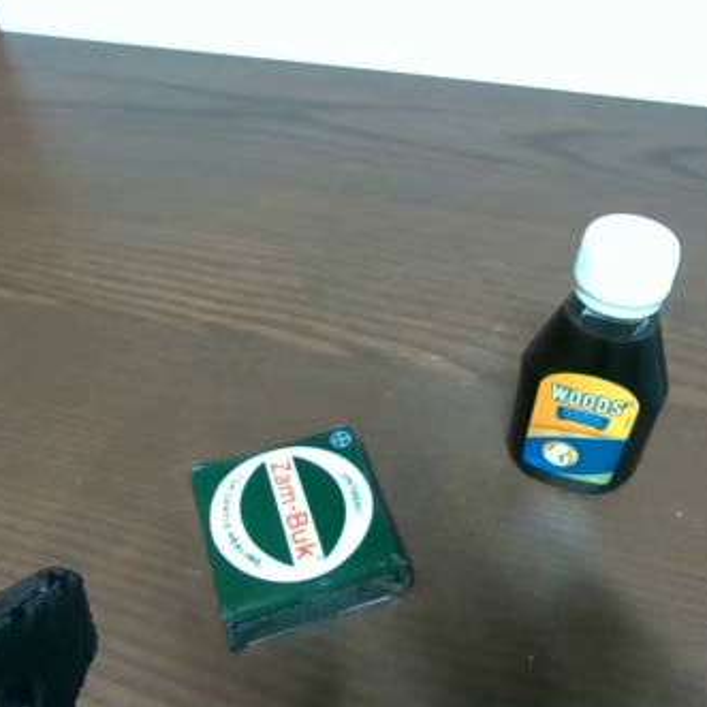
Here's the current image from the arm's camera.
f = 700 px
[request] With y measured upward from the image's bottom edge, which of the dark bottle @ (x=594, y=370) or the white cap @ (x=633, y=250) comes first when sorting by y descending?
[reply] the white cap
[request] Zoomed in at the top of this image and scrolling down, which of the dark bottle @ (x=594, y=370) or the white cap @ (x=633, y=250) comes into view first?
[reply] the white cap
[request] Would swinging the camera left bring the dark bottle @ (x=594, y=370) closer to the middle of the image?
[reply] no
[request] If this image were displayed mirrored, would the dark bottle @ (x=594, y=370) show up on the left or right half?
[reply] left
